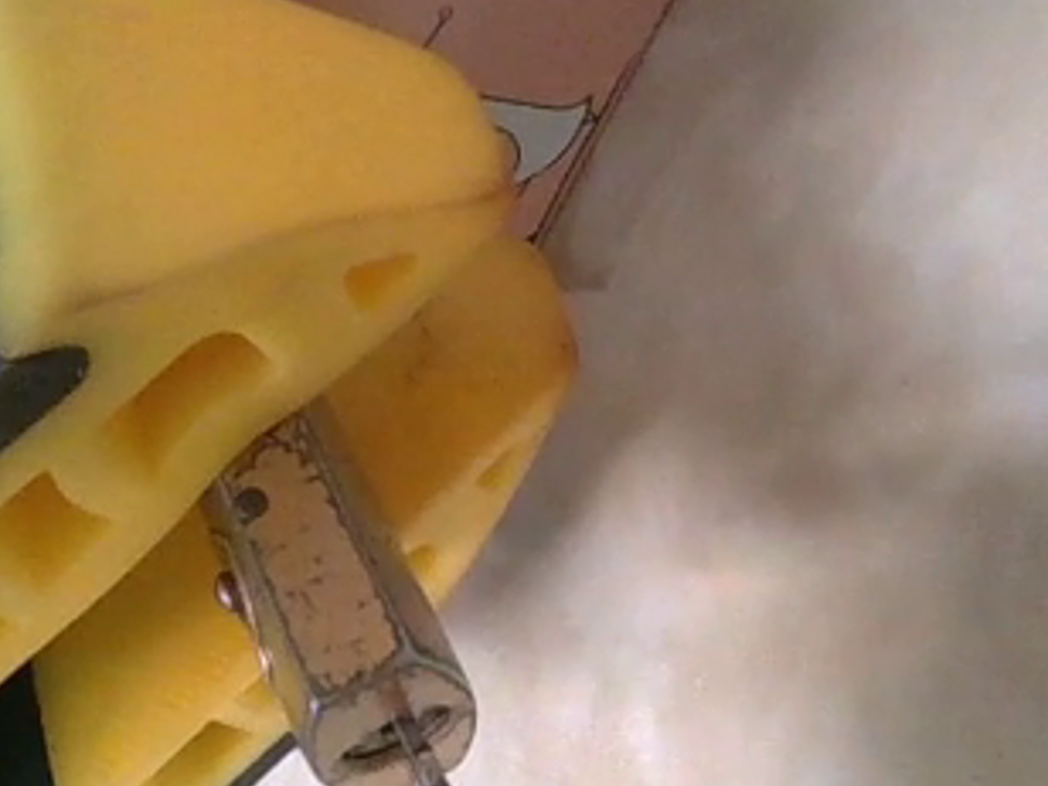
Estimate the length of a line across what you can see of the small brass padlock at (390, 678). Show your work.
True size ≈ 1.2 cm
Endpoints: (290, 729), (451, 648)
Size in the image = √((451 − 290)² + (729 − 648)²) = 180 px
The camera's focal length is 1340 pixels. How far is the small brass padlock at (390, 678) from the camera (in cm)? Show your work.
Distance = focal length × true size / size in the image = 1340 × 1.2 / 180 = 8.9 cm
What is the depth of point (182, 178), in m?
0.082
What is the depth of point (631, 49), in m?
0.148
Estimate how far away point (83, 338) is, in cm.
7.6
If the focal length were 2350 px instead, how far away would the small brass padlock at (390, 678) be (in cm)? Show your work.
Distance = focal length × true size / size in the image = 2350 × 1.2 / 180 = 15.7 cm
